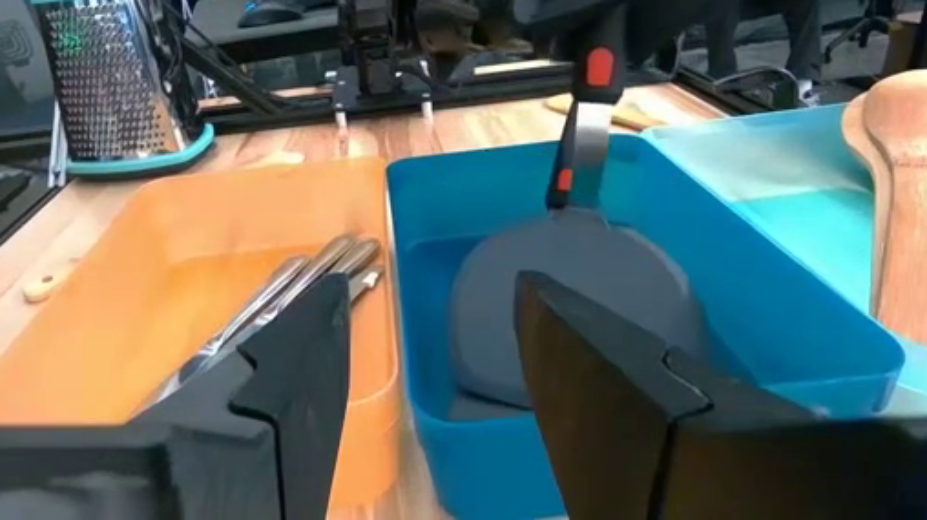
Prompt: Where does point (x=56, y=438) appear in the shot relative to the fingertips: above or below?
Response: below

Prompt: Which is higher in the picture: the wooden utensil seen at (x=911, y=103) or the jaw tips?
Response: the wooden utensil seen at (x=911, y=103)

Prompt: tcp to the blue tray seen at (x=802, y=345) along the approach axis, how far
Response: 12.4 cm

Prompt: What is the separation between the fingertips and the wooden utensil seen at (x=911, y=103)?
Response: 39.8 cm

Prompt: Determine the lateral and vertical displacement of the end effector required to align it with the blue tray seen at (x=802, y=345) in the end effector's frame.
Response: 17.3 cm to the right; 9.8 cm down

